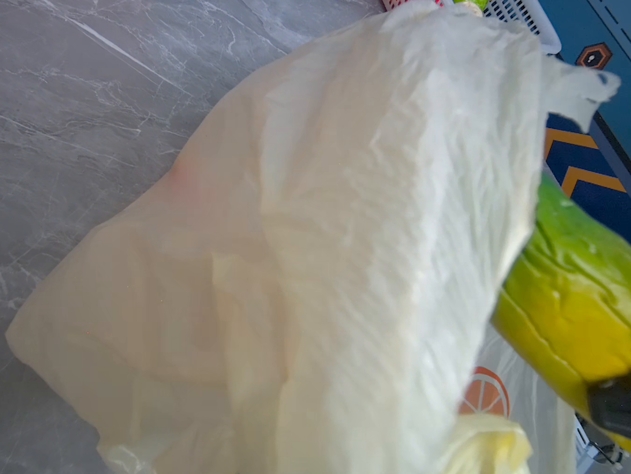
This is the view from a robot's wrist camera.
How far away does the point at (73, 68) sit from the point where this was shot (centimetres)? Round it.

27cm.

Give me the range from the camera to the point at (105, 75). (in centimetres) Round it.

28cm.

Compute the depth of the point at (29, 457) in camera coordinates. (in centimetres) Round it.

19cm.

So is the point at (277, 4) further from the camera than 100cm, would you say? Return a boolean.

False

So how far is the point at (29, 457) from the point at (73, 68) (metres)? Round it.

0.30m.

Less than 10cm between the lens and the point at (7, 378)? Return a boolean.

False

